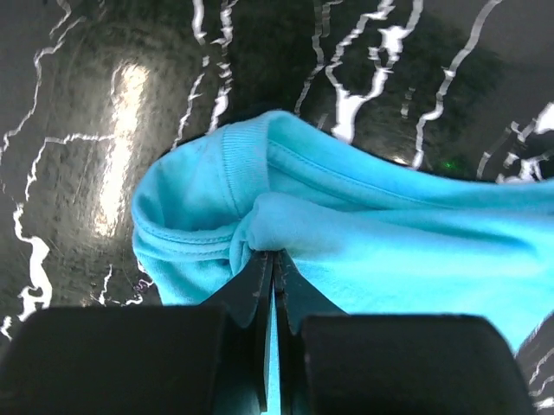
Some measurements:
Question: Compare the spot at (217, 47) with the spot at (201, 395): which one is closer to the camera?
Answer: spot at (201, 395)

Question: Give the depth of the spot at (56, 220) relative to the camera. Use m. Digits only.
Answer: 0.147

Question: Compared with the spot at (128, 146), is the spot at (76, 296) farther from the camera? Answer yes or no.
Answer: Yes.

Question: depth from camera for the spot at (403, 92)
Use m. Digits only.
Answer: 0.138

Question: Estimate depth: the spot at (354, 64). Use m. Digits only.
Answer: 0.131

